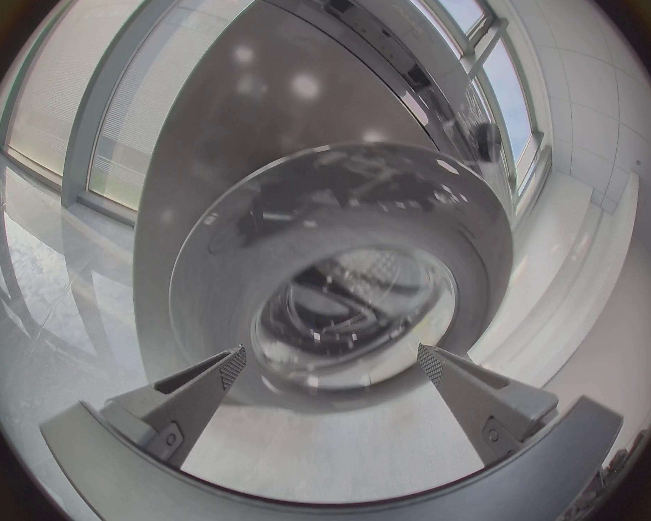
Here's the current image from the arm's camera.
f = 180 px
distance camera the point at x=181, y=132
10.0 centimetres
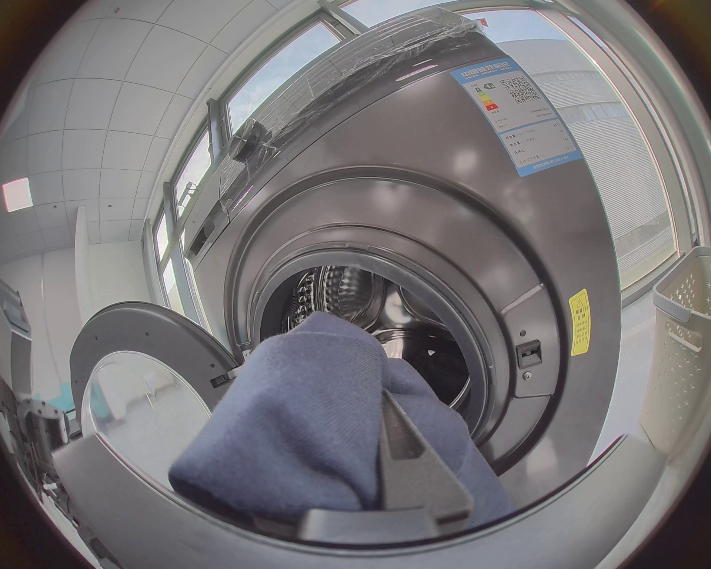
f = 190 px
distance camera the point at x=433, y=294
15.1 centimetres
